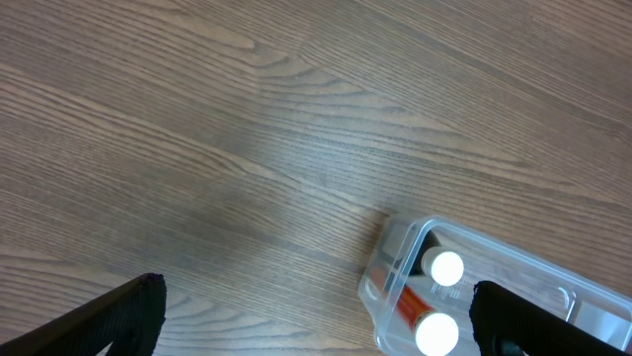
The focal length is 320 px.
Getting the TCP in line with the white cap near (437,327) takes 93 mm to the right and 138 mm down.
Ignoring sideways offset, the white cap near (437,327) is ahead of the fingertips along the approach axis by 99 mm.
